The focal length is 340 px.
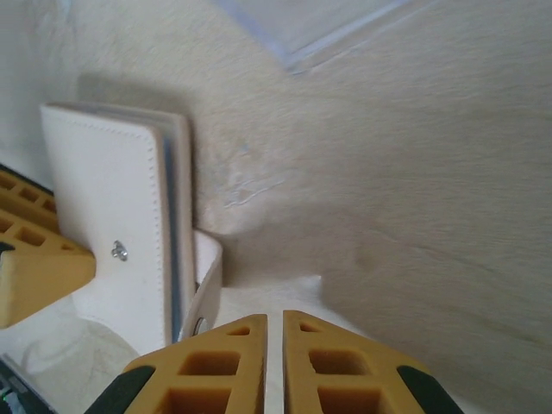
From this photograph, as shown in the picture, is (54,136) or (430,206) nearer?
(430,206)

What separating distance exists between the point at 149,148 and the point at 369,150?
67mm

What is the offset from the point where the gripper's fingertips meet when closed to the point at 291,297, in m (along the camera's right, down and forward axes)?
(0.005, -0.005, 0.014)

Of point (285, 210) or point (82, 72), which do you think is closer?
point (285, 210)

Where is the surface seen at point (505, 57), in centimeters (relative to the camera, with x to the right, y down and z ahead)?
(4.3, -2.7, 6.2)

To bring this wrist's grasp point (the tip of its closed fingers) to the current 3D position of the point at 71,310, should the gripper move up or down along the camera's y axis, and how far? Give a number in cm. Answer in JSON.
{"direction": "down", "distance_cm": 3.9}

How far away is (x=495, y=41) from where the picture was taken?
62mm

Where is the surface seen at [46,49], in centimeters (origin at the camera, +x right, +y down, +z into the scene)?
(-11.1, -7.5, 16.3)

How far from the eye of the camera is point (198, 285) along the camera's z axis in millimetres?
134

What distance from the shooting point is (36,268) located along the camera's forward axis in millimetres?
132

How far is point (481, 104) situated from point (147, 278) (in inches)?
4.71

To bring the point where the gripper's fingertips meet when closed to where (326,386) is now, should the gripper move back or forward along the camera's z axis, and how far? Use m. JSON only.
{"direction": "back", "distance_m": 0.035}

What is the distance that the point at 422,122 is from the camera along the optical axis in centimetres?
7.3

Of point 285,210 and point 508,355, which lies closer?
point 508,355

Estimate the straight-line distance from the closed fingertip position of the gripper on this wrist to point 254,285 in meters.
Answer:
0.025

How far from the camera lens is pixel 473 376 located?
0.080 m

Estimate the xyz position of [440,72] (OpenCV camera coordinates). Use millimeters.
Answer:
(34, -27, 69)

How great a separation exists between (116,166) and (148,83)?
0.108ft

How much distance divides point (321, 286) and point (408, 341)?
0.088 feet

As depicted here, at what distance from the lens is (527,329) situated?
0.231 feet

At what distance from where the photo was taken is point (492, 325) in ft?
0.244

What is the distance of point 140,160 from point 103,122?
21 mm

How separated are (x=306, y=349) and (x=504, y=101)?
0.204ft

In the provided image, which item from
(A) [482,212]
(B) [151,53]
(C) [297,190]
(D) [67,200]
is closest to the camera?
(A) [482,212]

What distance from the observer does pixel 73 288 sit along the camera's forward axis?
150 millimetres

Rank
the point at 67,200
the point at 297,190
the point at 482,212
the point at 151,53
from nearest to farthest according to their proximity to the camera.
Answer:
the point at 482,212 < the point at 297,190 < the point at 151,53 < the point at 67,200

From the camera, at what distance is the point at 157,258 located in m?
0.122
